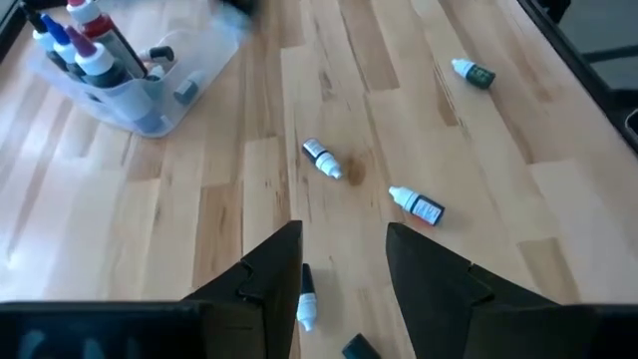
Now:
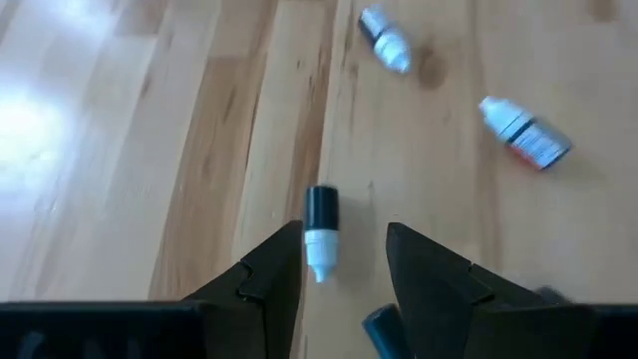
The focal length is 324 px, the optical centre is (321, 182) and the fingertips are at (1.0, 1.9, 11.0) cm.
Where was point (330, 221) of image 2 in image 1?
[309, 287]
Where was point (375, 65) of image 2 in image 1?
[318, 175]
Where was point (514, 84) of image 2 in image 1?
[409, 174]
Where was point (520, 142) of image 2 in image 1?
[416, 210]
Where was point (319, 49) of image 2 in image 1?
[279, 171]
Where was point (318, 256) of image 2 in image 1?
[304, 313]
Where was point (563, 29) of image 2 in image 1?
[430, 135]
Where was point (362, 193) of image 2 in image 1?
[325, 265]
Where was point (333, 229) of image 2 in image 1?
[311, 292]
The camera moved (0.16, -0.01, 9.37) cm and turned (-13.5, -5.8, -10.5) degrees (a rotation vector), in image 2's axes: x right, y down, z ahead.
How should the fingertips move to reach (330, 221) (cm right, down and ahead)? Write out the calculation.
Same point in image 1: (309, 287)
Lens distortion: small, but the parallax is too slight for a reliable depth
Depth by eye ≈ 16.9 cm
Right of the camera = (x - centre x) × depth / focal length = (330 - 321) × 16.9 / 324 = 0.5 cm
Down from the camera = (y - centre y) × depth / focal length = (221 - 182) × 16.9 / 324 = 2.0 cm
Offset = (right, down, depth) - fingertips = (0.5, 2.0, 16.9) - (1.0, 1.9, 11.0) = (-0.5, 0.1, 5.9) cm
If I closed now, would that point be between the fingertips? no
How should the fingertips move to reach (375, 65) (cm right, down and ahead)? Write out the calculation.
Same point in image 1: (318, 175)
Lens distortion: small
Corrected for the turn = (318, 175) rotated by (13.5, 5.8, 10.5) degrees = (360, 100)
Parallax in y = 100 - 65 = 35 px
Pixels from centre = 100 - 182 = -82 px
Depth = (focal length × move down - pixels from centre × move ahead) / parallax = (324 × (-0.01) - (-82) × 9.37) / 35 = (-3.24 - (-768.34)) / 35 = 765.1 / 35 = 21.9 cm
Right of the camera = (x - centre x) × depth / focal length = (375 - 321) × 21.9 / 324 = 3.6 cm
Down from the camera = (y - centre y) × depth / focal length = (65 - 182) × 21.9 / 324 = -7.9 cm
Offset = (right, down, depth) - fingertips = (3.6, -7.9, 21.9) - (1.0, 1.9, 11.0) = (2.6, -9.8, 10.9) cm
If I closed now, would that point be between the fingertips? no
